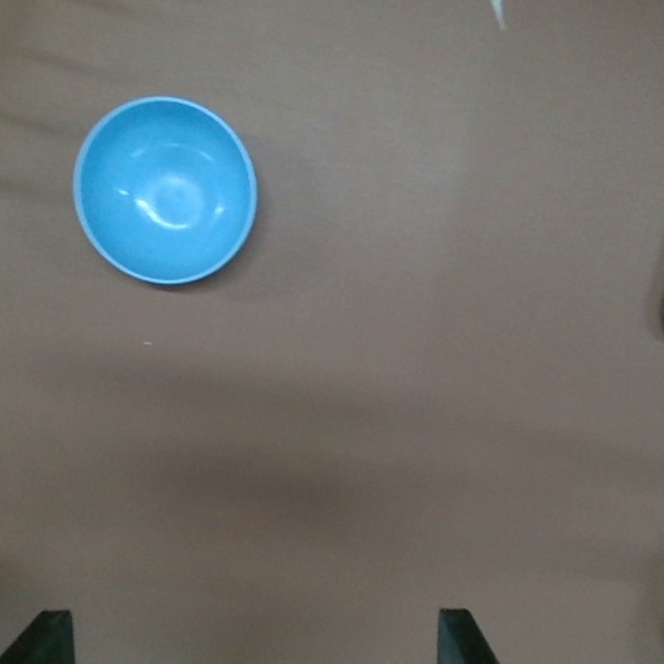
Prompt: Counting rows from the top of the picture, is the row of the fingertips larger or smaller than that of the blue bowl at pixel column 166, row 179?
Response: larger

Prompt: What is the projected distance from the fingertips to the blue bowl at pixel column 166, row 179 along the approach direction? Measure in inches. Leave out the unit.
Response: 13.6

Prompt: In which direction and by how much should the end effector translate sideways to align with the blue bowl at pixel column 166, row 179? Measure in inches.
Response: left by 3.7

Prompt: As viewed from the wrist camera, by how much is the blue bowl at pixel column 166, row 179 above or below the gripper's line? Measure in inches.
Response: up by 7.9

